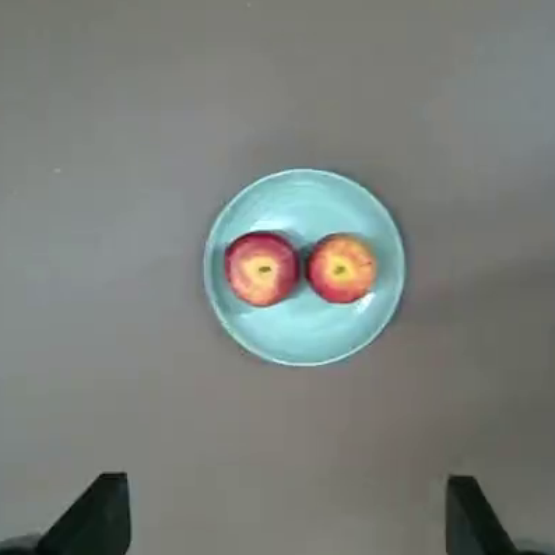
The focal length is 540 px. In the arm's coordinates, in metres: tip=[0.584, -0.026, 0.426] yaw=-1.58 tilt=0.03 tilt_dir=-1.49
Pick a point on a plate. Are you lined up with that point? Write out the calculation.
Plate: at (306, 334)
Going straight down, the gripper lands at: (307, 307)
Gap right in the image ≈ -0.001 m
Gap up in the image ≈ -0.029 m
Image right, in the arm's axes = (cos(yaw), sin(yaw)) = (cos(-1.58), sin(-1.58)) = (-0.009, -1.000)
Image up, in the arm's axes = (-sin(yaw), cos(yaw)) = (1.000, -0.009)
Move = gap right * image right + gap up * image up = -0.001 * (-0.009, -1.000) + (-0.029) * (1.000, -0.009) = (-0.029, 0.001) m
New position = tip + move = (0.584, -0.026) + (-0.029, 0.001) = (0.555, -0.025) m
Length of the move = sqrt((-0.029)^2 + 0.001^2) = 0.029 m
Lined up (within 0.02 m)? 0.029 >= 0.02, so no
